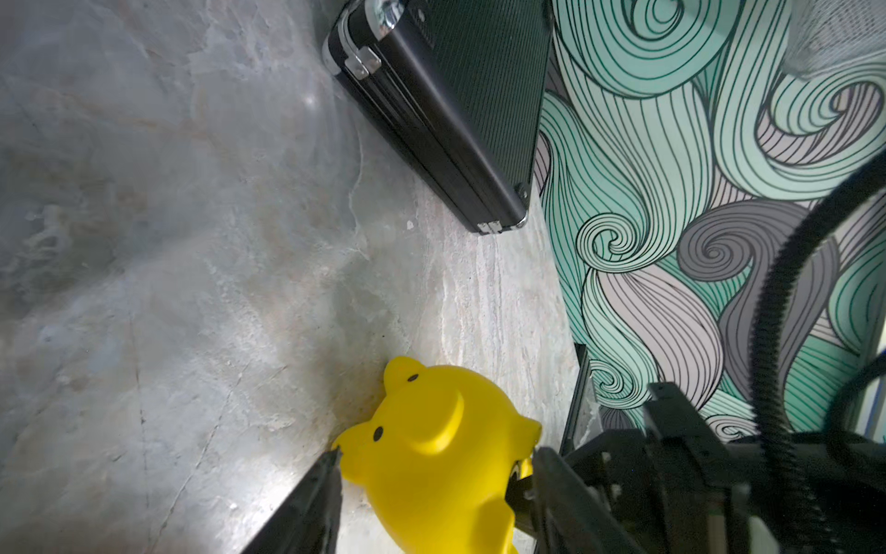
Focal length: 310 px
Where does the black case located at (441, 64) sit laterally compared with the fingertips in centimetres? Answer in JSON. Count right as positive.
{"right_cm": 0.3}

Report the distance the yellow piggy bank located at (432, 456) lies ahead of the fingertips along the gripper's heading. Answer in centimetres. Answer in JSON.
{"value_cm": 4.4}

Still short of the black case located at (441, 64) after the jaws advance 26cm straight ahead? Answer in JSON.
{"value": false}

